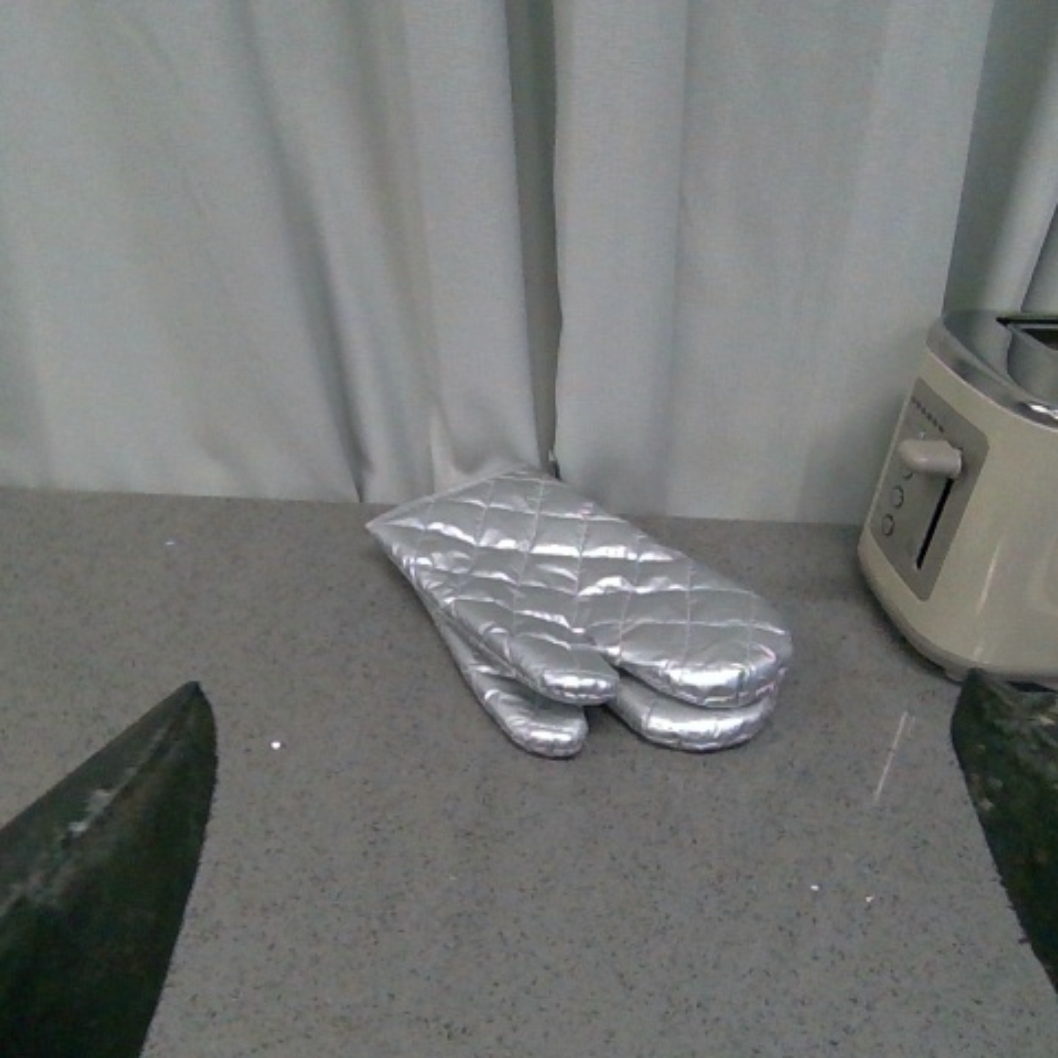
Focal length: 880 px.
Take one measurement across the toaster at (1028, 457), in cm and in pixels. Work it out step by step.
Actual size ≈ 22.5 cm
Endpoints: (1028, 316), (1028, 679)
Size in the image = 679 - 316 = 363 px
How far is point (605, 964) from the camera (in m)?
0.37
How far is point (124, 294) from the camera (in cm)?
61.3
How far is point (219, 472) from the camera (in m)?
0.69
